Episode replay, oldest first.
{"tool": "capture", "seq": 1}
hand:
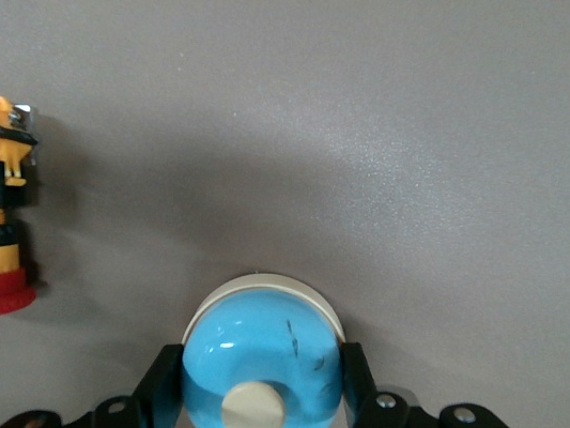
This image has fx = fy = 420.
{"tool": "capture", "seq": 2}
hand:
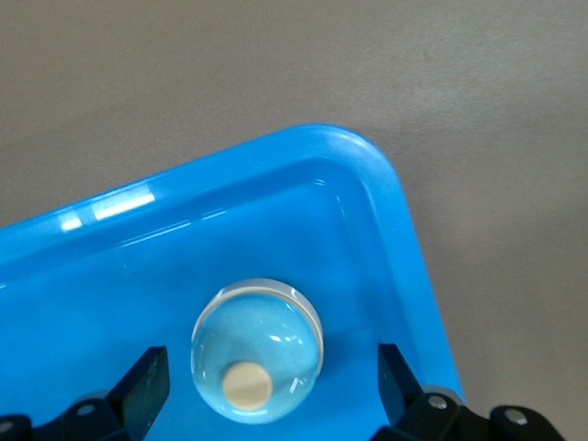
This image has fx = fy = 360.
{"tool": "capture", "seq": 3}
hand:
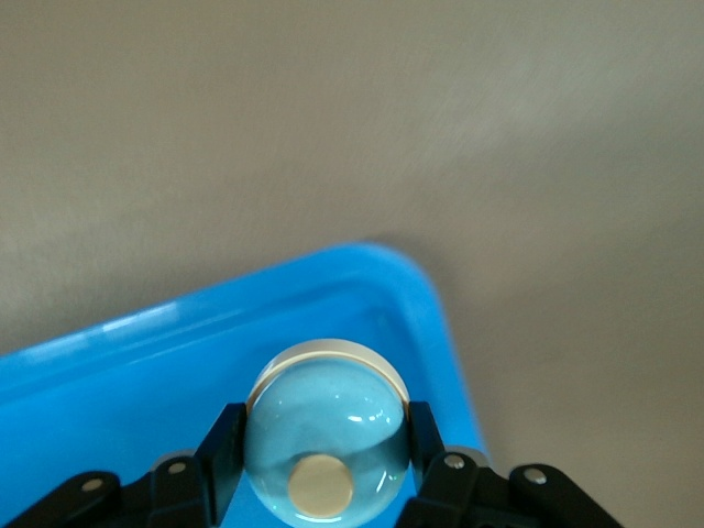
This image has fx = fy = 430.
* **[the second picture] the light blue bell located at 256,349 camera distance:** 5.8 inches.
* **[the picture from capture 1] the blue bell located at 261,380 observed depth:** 5.0 inches.
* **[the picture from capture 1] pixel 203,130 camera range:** 6.3 inches.
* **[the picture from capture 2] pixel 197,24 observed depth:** 6.7 inches.
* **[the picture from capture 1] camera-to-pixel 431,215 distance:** 6.4 inches.
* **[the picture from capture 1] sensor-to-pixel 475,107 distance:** 6.3 inches.
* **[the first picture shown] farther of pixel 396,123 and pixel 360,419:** Pixel 396,123.
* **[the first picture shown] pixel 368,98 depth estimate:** 6.3 inches.
